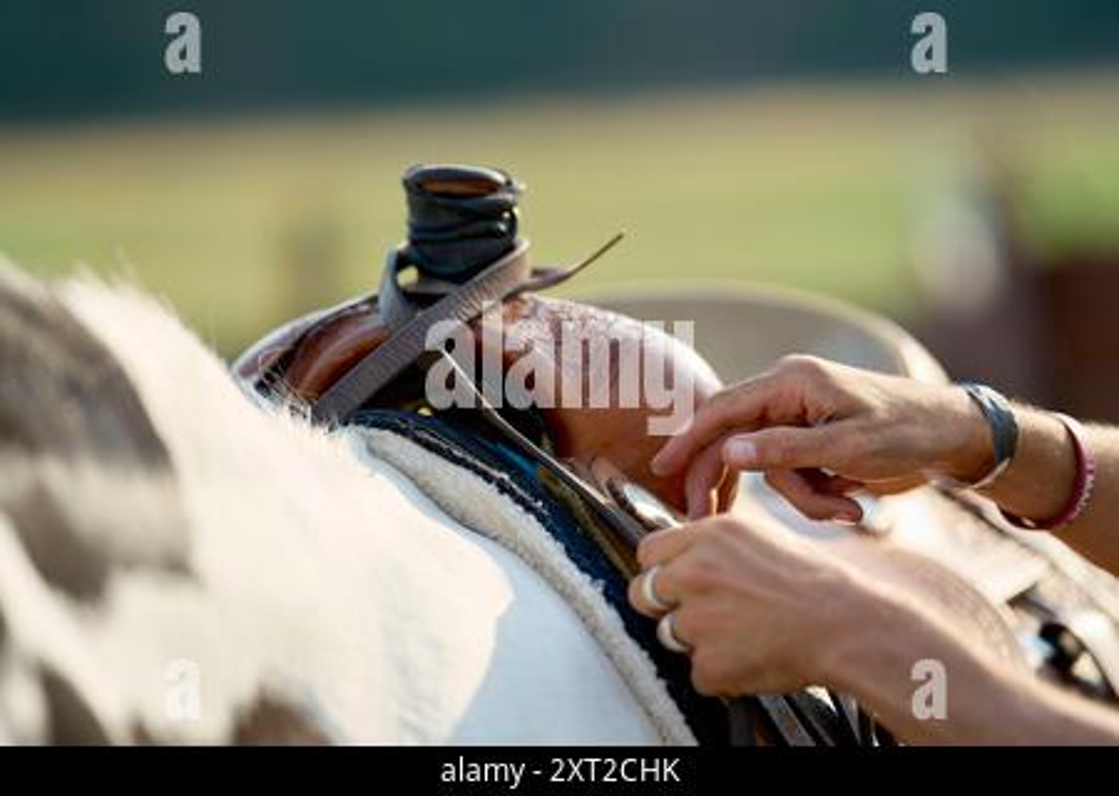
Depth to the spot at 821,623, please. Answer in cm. 149.9 centimeters
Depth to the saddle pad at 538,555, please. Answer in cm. 157.2 centimeters
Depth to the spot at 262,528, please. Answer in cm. 140.6 centimeters
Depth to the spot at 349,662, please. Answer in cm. 140.6 centimeters
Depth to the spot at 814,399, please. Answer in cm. 168.1 centimeters
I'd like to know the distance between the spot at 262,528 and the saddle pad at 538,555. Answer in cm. 21.3 centimeters
